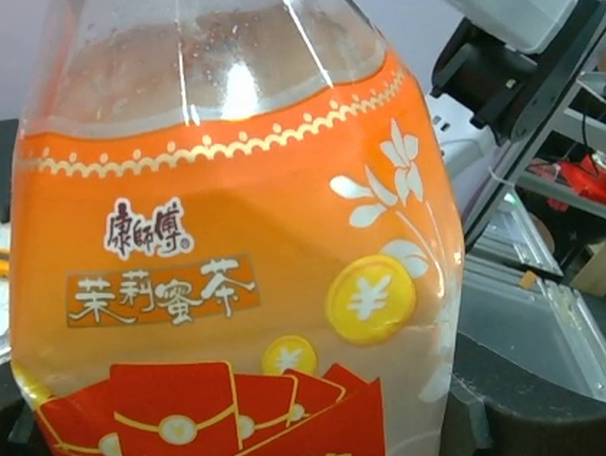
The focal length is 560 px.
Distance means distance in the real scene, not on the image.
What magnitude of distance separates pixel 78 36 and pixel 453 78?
0.438 m

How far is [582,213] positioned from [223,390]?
1.500 metres

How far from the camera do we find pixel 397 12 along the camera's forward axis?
694 millimetres

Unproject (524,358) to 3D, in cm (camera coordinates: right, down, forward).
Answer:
(31.1, 18.3, 79.1)

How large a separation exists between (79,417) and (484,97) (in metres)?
0.447

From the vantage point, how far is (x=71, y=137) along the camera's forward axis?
0.068 meters

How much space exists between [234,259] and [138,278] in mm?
12

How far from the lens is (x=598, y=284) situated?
2738mm

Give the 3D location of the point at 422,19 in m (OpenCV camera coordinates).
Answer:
(0.150, -0.261, 0.699)

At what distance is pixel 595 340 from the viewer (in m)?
0.900

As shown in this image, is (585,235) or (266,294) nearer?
(266,294)

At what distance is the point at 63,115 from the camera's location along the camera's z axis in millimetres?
70

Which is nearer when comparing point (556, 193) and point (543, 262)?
point (543, 262)

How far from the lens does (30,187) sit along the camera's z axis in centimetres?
6.9

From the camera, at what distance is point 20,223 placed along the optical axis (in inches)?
2.77

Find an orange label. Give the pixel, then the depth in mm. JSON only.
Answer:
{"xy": [236, 299], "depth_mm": 66}

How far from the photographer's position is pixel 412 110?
0.256 feet
